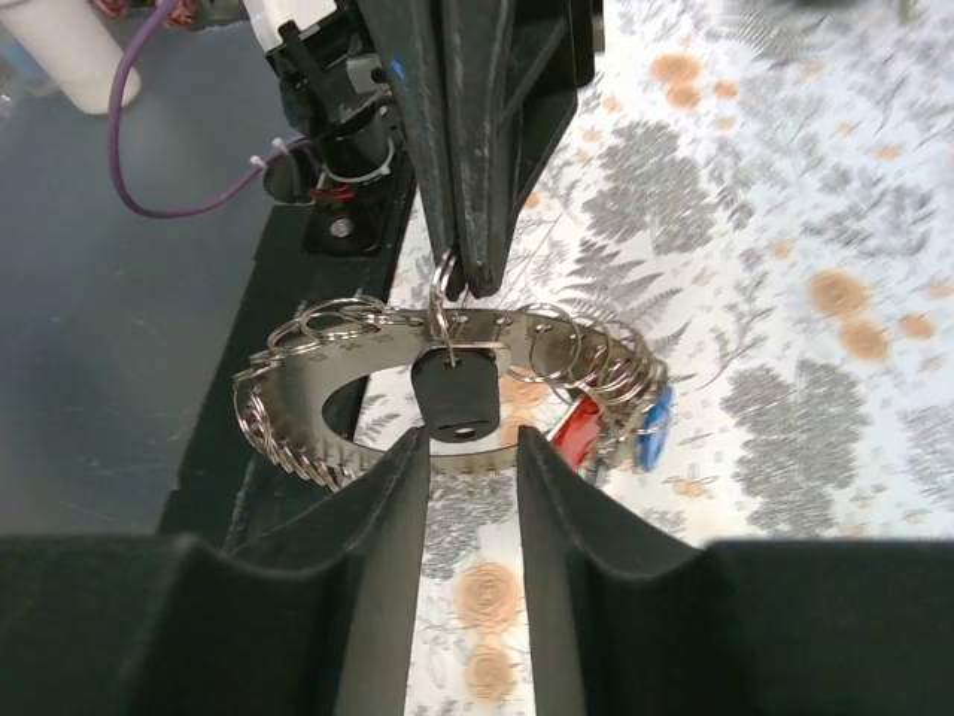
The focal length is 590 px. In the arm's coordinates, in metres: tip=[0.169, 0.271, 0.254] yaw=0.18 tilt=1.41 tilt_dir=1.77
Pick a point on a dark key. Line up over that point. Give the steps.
Dark key: pixel (458, 396)
Going straight down, the gripper lands at: (520, 596)
Offset right in the picture ~ -0.003 m
Offset up in the picture ~ 0.012 m
Picture right, in the arm's axes = (cos(yaw), sin(yaw)) = (cos(0.18), sin(0.18)) = (0.984, 0.179)
Picture up, in the arm's axes = (-sin(yaw), cos(yaw)) = (-0.179, 0.984)
Move = offset right * picture right + offset up * picture up = -0.003 * (0.984, 0.179) + 0.012 * (-0.179, 0.984) = (-0.005, 0.011) m
Goal = tip + move = (0.169, 0.271) + (-0.005, 0.011) = (0.164, 0.282) m
Length of the move = sqrt((-0.005)**2 + 0.011**2) = 0.012 m
Lined up already (within 0.02 m)? 0.012 < 0.02, so yes
